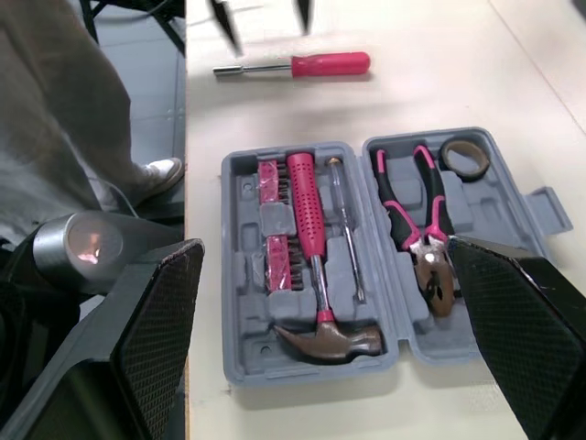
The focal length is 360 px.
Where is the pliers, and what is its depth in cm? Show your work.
Position in the image: (434, 274)
Opposite edges: (392, 237), (451, 223)
Span in pixels = sqrt((451 - 392)**2 + (237 - 223)**2) = 61 px
Actual span ~ 4.9 cm
Distance from the camera = focal length * actual span / span in pixels = 360 * 4.9 / 61 = 28.9 cm
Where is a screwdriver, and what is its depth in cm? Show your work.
Position in the image: (351, 63)
Opposite edges: (213, 72), (369, 62)
Span in pixels = sqrt((369 - 213)**2 + (72 - 62)**2) = 156 px
Actual span ~ 17.6 cm
Distance from the camera = focal length * actual span / span in pixels = 360 * 17.6 / 156 = 40.6 cm
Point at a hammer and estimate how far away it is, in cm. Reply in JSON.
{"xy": [336, 346], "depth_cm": 24.6}
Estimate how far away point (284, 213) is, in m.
0.301
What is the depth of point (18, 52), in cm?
56.2
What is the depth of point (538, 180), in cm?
32.0
